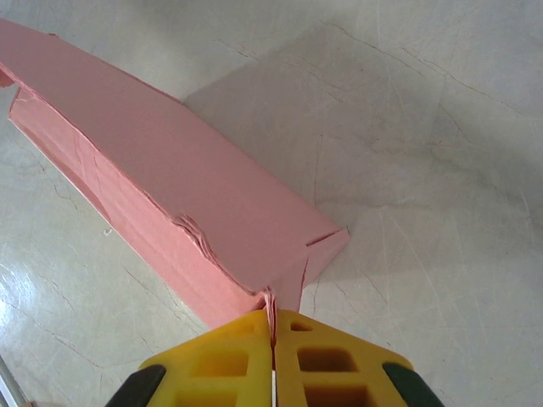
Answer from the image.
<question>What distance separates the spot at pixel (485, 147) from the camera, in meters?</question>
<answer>I'd say 0.178m.</answer>
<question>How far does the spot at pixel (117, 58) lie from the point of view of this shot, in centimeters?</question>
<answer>The spot at pixel (117, 58) sits about 26.3cm away.</answer>
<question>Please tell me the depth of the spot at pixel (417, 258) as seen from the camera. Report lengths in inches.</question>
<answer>I'd estimate 7.3in.</answer>
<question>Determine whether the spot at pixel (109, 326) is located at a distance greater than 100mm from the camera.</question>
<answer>Yes.</answer>
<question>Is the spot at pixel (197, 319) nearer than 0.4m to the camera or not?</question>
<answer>Yes.</answer>
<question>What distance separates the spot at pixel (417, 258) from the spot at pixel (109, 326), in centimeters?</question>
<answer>Looks like 22.7cm.</answer>
